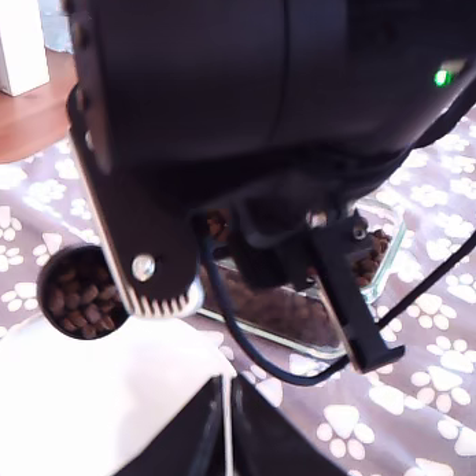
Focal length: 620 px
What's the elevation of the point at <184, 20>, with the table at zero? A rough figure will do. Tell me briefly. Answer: It's 26cm up.
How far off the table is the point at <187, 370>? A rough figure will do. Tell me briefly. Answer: Its height is 5cm.
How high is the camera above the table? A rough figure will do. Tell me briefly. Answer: The camera is at 31cm.
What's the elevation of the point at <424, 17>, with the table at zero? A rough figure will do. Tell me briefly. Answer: Its height is 26cm.
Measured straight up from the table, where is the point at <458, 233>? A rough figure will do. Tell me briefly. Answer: It's 0cm up.
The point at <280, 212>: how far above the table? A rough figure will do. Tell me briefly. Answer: Its height is 18cm.
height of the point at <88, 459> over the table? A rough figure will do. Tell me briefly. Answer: Its height is 4cm.
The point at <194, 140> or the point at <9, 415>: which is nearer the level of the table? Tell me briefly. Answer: It's the point at <9, 415>.
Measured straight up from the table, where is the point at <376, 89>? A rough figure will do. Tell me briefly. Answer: It's 24cm up.
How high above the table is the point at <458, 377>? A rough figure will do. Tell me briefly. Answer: It's 0cm up.
